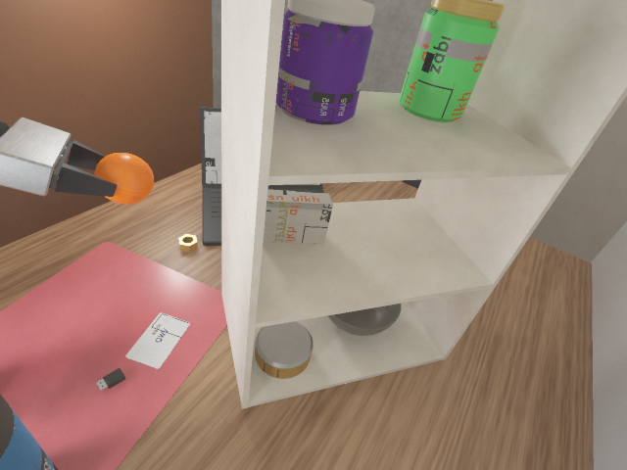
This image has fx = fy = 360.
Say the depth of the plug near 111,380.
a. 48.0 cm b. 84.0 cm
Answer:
a
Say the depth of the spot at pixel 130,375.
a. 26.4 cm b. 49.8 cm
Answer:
b
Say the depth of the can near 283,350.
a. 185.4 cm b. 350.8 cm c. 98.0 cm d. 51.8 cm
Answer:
d
